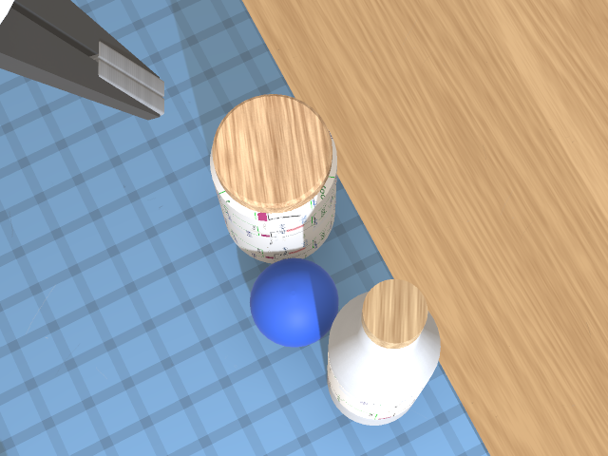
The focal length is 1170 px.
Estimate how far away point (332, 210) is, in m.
0.737
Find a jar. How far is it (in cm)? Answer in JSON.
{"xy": [275, 177], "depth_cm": 66.1}
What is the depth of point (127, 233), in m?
0.790
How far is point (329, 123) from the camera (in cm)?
174.1
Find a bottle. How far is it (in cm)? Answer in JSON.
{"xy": [382, 352], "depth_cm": 56.7}
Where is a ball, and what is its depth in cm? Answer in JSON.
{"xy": [294, 302], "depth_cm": 71.9}
